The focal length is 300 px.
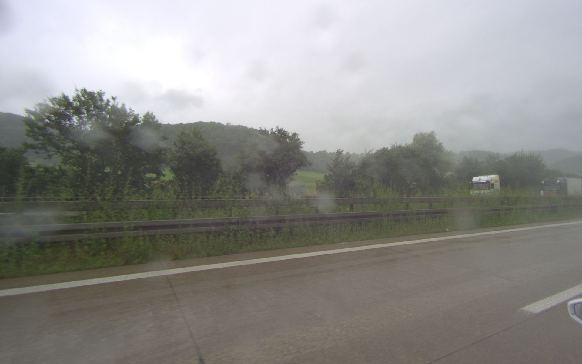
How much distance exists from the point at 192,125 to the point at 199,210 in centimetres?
2632

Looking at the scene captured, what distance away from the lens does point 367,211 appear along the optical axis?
31.0 feet

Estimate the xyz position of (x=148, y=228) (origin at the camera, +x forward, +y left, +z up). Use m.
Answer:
(6.23, 3.03, -0.90)

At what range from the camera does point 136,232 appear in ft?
19.8

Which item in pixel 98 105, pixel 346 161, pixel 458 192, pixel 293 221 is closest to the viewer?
pixel 293 221

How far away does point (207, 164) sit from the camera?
3093cm

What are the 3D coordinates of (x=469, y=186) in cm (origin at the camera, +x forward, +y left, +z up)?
(1447, -857, -12)

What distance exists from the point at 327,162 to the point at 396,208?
32.4 m

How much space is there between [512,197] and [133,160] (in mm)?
28294

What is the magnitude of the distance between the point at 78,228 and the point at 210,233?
246 centimetres

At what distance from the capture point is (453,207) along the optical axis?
38.3 ft

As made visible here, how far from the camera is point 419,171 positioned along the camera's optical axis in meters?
51.9

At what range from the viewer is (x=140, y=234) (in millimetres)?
6199

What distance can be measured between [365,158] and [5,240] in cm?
4282

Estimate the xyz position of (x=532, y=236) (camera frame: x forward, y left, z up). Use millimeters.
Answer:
(8780, -7042, -1487)

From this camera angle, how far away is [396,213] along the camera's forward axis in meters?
10.1

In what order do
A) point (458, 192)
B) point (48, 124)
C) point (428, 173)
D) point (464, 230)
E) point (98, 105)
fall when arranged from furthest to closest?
point (428, 173)
point (98, 105)
point (48, 124)
point (458, 192)
point (464, 230)

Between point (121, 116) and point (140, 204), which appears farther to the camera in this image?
point (121, 116)

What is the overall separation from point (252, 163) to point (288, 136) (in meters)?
5.65

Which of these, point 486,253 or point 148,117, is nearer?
point 486,253

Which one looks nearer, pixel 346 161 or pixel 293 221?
pixel 293 221

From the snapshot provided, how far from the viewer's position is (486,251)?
6.67m

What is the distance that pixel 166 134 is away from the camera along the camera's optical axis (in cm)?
2763
